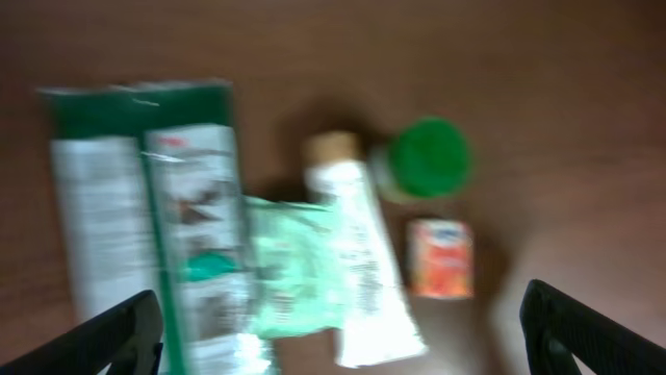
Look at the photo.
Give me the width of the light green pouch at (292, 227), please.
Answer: about 6.9 centimeters
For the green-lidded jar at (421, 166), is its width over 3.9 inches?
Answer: no
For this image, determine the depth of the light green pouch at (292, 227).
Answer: about 28.6 centimeters
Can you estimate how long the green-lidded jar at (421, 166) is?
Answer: about 8.4 centimeters
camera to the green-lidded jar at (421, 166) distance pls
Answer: about 27.8 centimeters
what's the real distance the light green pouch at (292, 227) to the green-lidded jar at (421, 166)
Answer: about 11.9 centimeters
